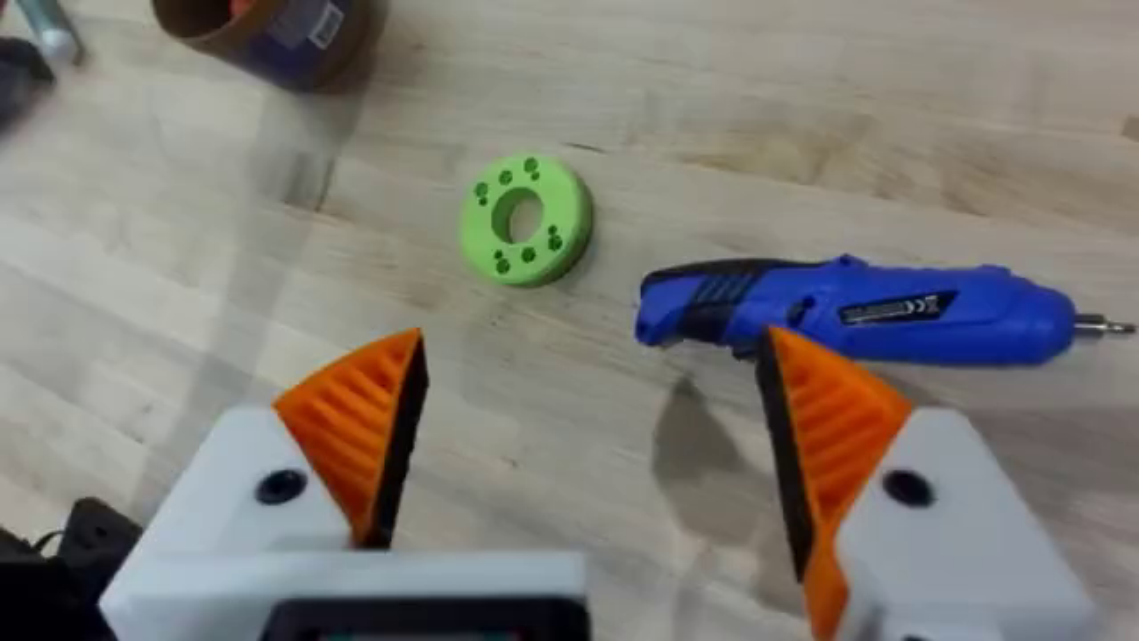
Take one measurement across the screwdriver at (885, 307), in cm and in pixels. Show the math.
True span: about 4.5 cm
Edge pixels: (884, 358), (887, 268)
Span in pixels = sqrt((887 - 884)^2 + (358 - 268)^2) = 90 px
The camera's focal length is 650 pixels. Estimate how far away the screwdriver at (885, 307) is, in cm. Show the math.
Depth = focal length * true span / span in pixels = 650 * 4.5 / 90 = 32.5 cm
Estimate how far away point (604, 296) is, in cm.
41.1
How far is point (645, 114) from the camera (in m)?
0.423
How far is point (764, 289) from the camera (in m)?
0.337
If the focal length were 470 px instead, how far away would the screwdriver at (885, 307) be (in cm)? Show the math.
Depth = focal length * true span / span in pixels = 470 * 4.5 / 90 = 23.5 cm
